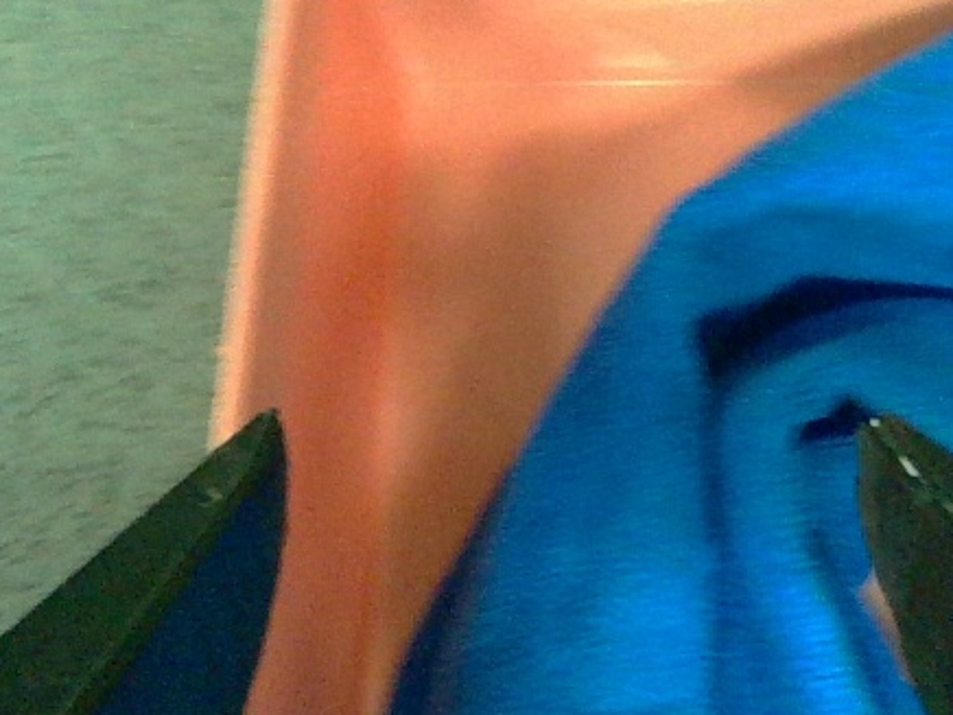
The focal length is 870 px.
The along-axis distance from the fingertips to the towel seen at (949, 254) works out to 102 millimeters.
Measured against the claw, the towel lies right.
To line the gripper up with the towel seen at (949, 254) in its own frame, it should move 102 millimeters right and 36 millimeters down.
